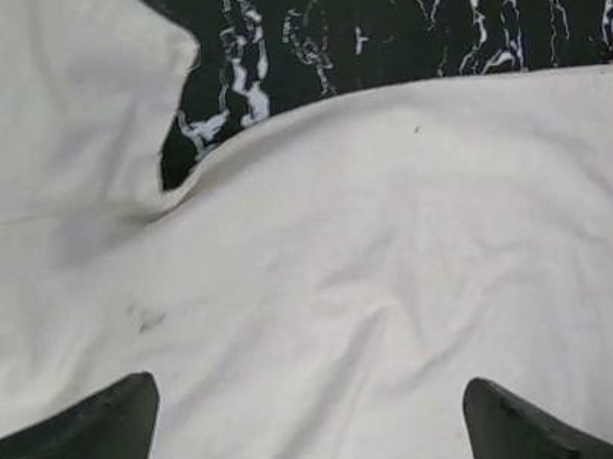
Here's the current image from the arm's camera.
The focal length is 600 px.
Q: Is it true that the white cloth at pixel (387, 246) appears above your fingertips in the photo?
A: Yes.
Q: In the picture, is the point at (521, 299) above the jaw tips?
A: Yes.
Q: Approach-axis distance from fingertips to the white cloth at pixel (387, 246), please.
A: About 198 millimetres along the axis.
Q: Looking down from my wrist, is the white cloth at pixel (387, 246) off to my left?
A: No
